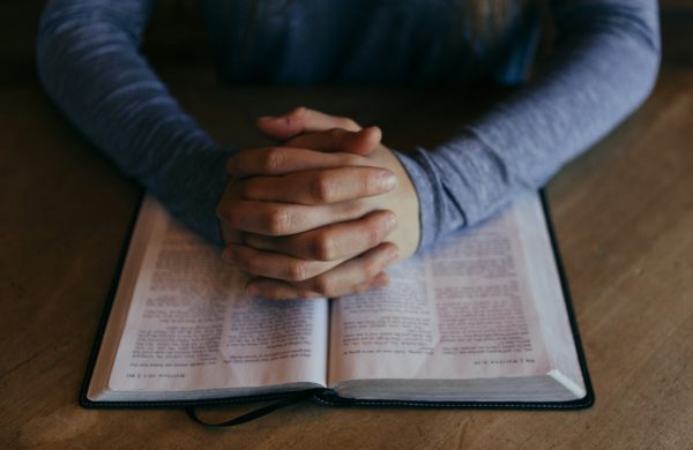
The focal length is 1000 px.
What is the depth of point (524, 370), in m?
0.545
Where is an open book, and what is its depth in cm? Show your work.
Pixel: (352, 339)
Endpoints: (103, 332), (571, 322)
Apparent span = √((571 − 103)² + (332 − 322)²) = 468 px
Actual span ≈ 26.8 cm
Distance from the camera = focal length × actual span / apparent span = 1000 × 26.8 / 468 = 57.3 cm
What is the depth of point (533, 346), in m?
0.558
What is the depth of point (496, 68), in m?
0.773
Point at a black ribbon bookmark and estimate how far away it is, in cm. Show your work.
Pixel: (255, 412)
Endpoints: (195, 421), (323, 391)
Apparent span = √((323 − 195)² + (421 − 391)²) = 131 px
Actual span ≈ 7.2 cm
Distance from the camera = focal length × actual span / apparent span = 1000 × 7.2 / 131 = 55.0 cm
